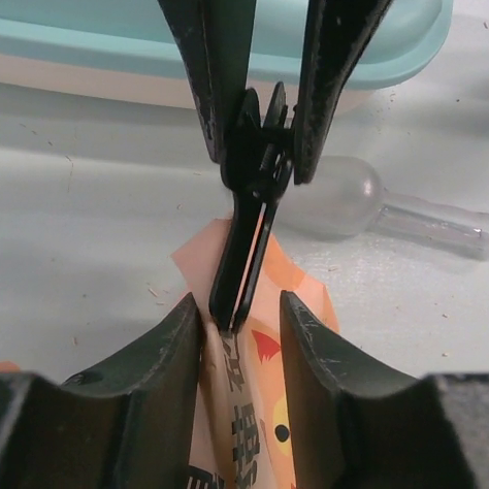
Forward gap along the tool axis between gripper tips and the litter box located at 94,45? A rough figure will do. Looks like 16 centimeters.
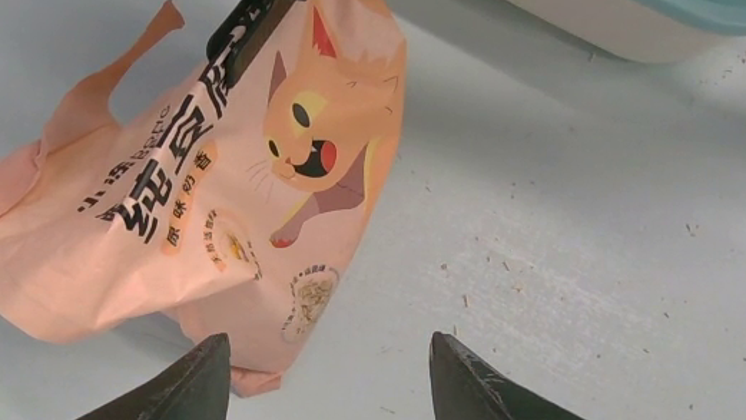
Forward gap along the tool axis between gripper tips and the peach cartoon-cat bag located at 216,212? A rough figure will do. Looks like 10 centimeters.
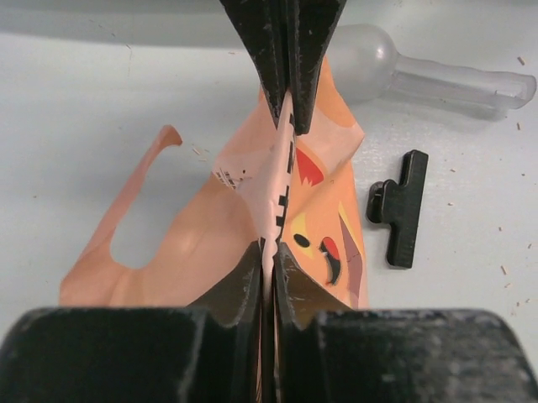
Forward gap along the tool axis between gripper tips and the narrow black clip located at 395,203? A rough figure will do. Looks like 9 centimeters.
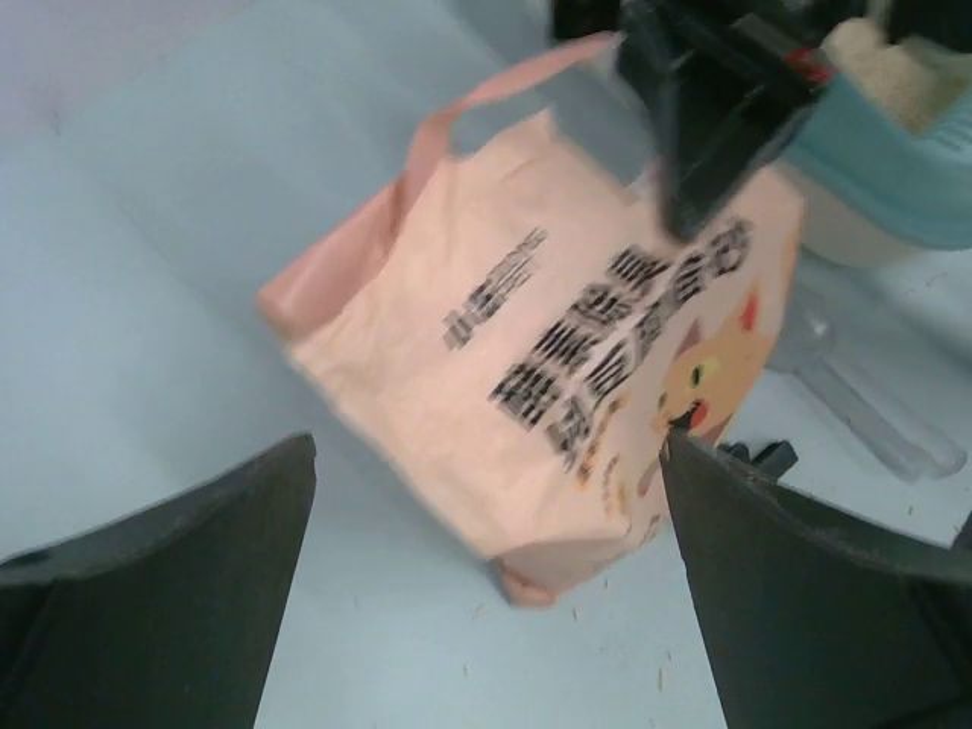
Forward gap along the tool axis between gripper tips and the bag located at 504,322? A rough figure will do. Looks like 9 centimeters.
